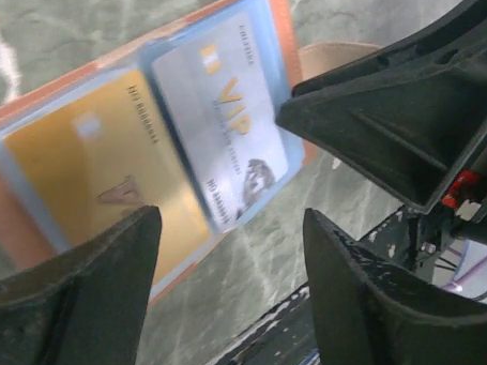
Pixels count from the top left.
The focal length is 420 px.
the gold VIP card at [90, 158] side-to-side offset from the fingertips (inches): left 2
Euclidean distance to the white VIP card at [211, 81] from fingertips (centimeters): 6
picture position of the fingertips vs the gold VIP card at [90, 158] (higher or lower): lower
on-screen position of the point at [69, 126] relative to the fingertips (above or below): above
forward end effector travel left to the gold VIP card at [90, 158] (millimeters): 16
